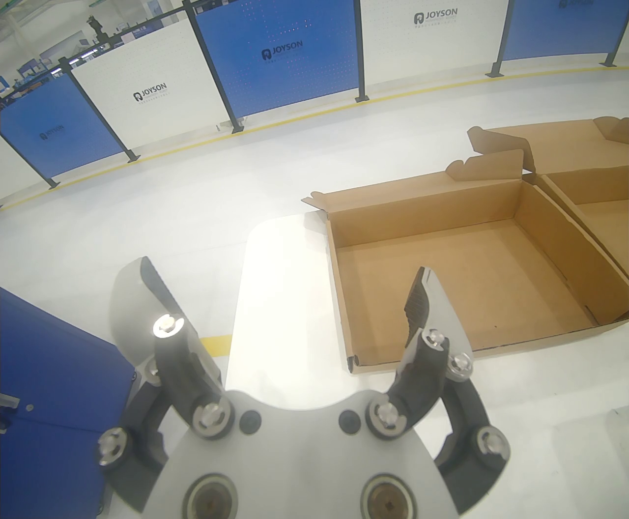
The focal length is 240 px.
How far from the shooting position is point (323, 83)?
8.294 ft

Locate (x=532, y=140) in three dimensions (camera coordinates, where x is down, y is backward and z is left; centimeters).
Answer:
(-24.6, -44.7, -47.2)

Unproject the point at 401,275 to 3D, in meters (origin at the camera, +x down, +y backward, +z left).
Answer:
(0.024, -0.355, -0.148)

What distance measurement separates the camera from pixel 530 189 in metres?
0.33

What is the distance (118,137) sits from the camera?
2.88m

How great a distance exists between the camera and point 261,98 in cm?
262.9

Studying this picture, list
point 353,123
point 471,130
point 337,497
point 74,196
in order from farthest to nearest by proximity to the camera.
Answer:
point 74,196, point 353,123, point 471,130, point 337,497

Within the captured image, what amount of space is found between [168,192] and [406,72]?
2817 mm

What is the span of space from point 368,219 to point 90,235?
8.759 feet

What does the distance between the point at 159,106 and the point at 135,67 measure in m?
0.42

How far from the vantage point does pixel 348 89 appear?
258.2 cm

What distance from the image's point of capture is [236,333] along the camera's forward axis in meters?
0.35

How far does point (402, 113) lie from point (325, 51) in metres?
1.02

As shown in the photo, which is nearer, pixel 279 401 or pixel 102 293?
pixel 279 401

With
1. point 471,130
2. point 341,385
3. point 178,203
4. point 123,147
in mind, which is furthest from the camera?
point 123,147

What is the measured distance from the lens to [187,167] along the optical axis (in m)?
2.46

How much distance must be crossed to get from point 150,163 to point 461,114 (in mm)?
3377

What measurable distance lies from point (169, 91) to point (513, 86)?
3678 millimetres

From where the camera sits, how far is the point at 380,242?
1.326 feet

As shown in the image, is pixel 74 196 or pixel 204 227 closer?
pixel 204 227

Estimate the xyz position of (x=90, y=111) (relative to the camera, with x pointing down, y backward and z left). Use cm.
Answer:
(-175.8, -257.3, 252.6)

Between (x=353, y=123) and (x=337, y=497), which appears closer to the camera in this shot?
(x=337, y=497)

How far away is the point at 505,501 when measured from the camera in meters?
0.19
